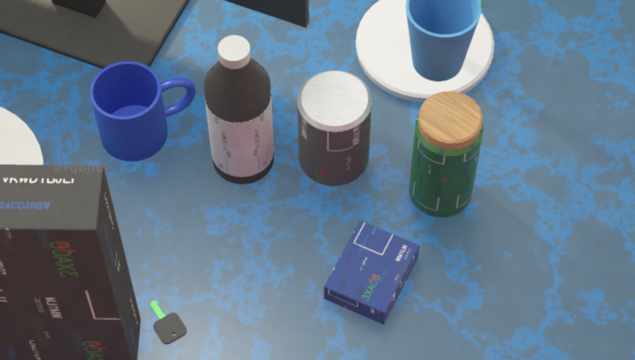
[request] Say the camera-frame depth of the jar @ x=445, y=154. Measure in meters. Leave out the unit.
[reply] 1.34
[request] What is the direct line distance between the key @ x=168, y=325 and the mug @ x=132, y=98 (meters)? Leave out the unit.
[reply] 0.27
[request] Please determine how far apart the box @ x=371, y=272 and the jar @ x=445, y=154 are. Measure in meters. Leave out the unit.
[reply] 0.14
